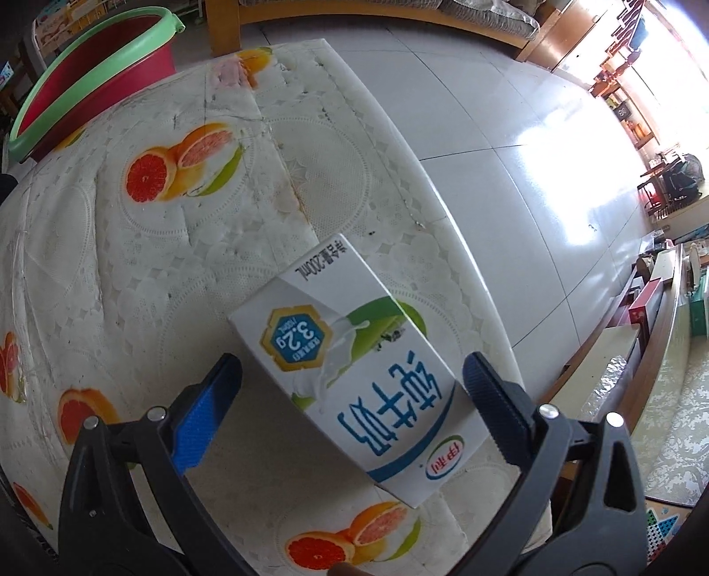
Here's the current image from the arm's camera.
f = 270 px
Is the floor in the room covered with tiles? Yes, the floor is covered with pale, shiny tiles.
What's the depth of the milk carton at (355, 368) in this frame, in cm? Format: JSON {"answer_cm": 8.7}
How far away does the fruit-printed tablecloth at (133, 266) sit from the point where this was shot, in cm? Format: JSON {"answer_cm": 11.1}
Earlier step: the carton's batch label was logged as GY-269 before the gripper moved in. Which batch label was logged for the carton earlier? GY-269
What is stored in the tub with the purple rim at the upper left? The rim of that tub is green, not purple.
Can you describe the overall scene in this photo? A two-fingered gripper is positioned around a white carton lying on a table with a citrus-patterned cover. Around the table is a room with a shiny tiled floor, wooden-framed seating and a red tub with a green rim. Bright light comes in from the upper right.
